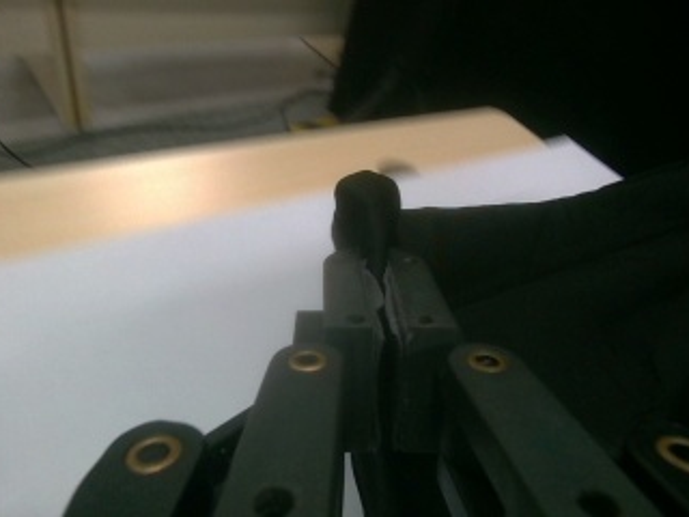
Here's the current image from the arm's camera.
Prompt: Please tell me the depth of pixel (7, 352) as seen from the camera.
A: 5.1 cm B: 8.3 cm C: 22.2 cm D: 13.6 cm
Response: C

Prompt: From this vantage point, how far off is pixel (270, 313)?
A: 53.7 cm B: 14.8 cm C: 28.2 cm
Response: C

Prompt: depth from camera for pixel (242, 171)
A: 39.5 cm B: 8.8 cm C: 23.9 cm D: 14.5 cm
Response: A

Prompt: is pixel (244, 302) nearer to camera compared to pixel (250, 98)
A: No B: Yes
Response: B

